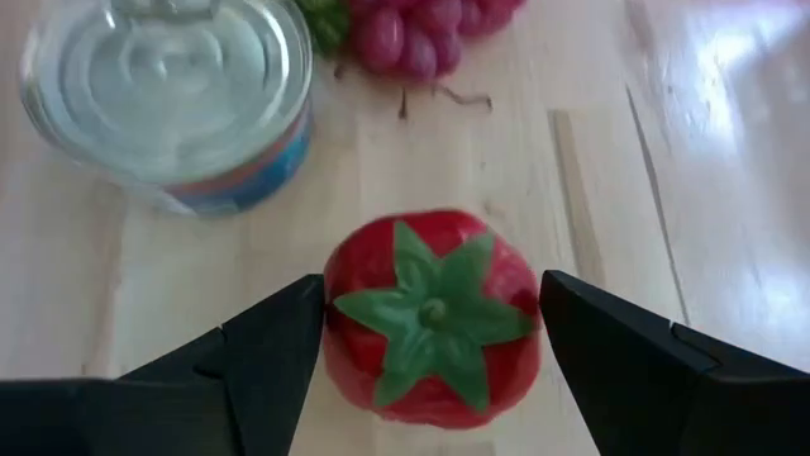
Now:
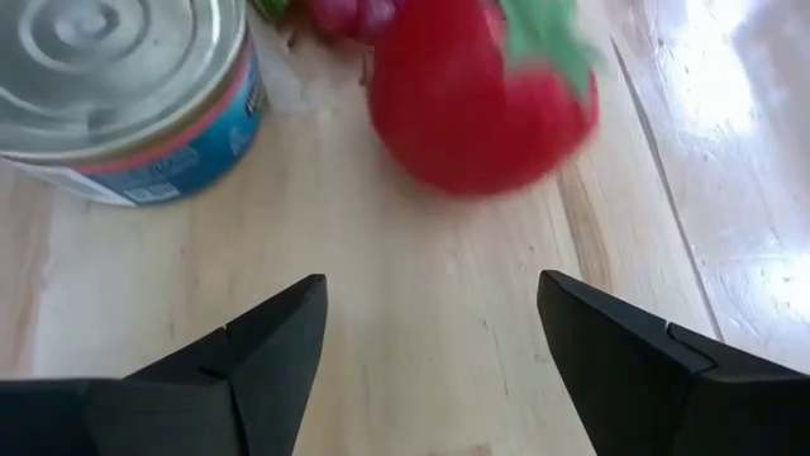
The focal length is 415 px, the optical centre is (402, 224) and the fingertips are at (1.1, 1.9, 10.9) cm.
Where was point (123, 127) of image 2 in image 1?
[205, 160]
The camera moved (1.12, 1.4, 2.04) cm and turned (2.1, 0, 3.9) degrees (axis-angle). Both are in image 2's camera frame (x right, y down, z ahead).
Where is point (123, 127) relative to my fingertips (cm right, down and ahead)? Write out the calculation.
Same point in image 1: (205, 160)
Lens distortion: small
With the camera's turn undone = (205, 160) rotated by (-2.1, 0, -3.9) degrees = (202, 189)
Disparity in x = 202 - 123 = 79 px
Pixels from centre = 202 - 402 = -200 px
Depth = (focal length * move right - pixels from centre * move ahead) / disparity = (415 * 1.12 - (-200) * 2.04) / 79 = (464.8 - (-408)) / 79 = 872.8 / 79 = 11.0 cm
Right of the camera = (x - centre x) * depth / focal length = (123 - 402) * 11.0 / 415 = -7.4 cm
Down from the camera = (y - centre y) * depth / focal length = (127 - 224) * 11.0 / 415 = -2.6 cm
From the fingertips = (right, down, depth) - fingertips = (-7.4, -2.6, 11.0) - (1.1, 1.9, 10.9) = (-8.5, -4.5, 0.1) cm
Between the fingers? no
